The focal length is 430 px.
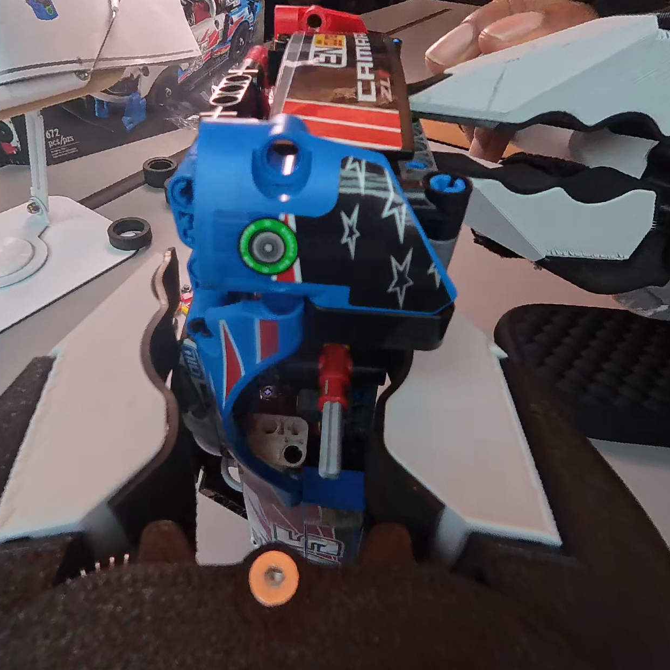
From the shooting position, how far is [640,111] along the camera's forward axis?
121mm

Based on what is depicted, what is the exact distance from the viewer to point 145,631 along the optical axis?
0.157 ft

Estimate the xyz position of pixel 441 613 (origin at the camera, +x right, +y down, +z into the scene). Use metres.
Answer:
(0.011, 0.031, 0.054)

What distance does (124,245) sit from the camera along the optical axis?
1.330 feet

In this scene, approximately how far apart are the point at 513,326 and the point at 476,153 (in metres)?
0.234

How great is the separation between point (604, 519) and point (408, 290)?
4.3cm

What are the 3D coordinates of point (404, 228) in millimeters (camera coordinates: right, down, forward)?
(10, -17, 68)

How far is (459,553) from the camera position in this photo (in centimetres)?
7.0

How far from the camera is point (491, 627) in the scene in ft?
0.174

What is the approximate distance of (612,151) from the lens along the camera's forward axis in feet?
0.485

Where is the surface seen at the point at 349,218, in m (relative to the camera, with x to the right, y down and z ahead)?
(0.002, -0.019, 0.066)

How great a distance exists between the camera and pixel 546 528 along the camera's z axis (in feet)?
0.223

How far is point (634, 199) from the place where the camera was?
0.141 meters

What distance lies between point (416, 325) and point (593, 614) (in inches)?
1.69

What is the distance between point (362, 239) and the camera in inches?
2.68
